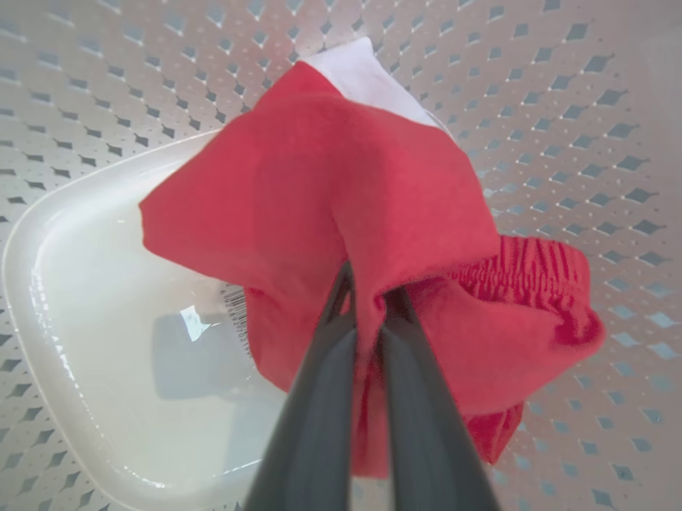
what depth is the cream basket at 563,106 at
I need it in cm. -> approx. 12.3 centimetres
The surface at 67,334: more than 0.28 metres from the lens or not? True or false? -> false
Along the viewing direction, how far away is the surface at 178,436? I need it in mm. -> approx. 199 millimetres
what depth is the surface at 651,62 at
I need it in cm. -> approx. 9.2 centimetres
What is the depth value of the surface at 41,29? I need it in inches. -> approx. 3.6 inches
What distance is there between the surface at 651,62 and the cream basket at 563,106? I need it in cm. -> approx. 3.3 centimetres
